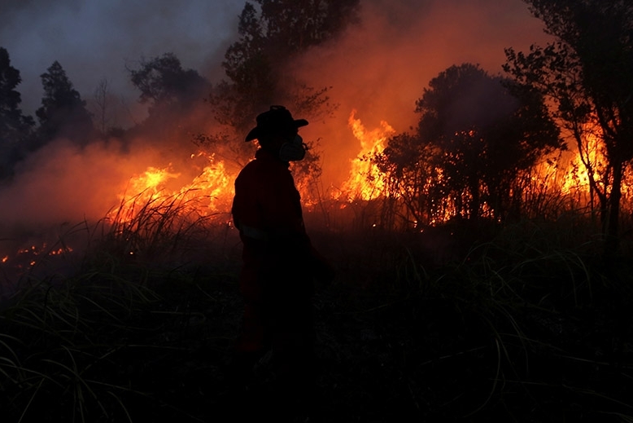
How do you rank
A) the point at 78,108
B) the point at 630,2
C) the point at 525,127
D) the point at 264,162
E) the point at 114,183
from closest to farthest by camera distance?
the point at 264,162, the point at 630,2, the point at 525,127, the point at 114,183, the point at 78,108

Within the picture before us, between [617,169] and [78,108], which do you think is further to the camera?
[78,108]

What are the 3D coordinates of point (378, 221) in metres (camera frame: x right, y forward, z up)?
(1.14, 7.53, -0.16)

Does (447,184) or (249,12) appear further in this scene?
(249,12)

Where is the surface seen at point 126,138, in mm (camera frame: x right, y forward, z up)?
(-7918, 14682, 3006)

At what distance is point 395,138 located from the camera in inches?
316

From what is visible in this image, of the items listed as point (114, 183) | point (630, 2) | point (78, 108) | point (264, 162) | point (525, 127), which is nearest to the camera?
point (264, 162)

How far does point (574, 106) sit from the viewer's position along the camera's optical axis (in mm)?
5151

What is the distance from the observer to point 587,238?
5622mm

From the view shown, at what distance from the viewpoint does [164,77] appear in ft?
75.6

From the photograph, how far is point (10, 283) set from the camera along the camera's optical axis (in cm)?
403

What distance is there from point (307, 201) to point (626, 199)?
255 inches

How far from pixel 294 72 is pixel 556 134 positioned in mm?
8257

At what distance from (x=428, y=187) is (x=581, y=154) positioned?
2513 mm

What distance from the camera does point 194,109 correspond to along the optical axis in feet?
56.8

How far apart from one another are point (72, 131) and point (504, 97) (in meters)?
26.9

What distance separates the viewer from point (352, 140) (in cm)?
1442

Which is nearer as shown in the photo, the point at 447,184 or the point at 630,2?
the point at 630,2

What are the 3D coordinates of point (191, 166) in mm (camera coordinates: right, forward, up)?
(-4341, 12539, 1551)

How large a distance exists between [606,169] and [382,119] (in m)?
9.87

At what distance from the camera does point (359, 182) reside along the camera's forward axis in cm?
1164

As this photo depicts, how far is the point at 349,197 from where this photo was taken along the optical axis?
10.7m

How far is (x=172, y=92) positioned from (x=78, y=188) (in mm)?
13915
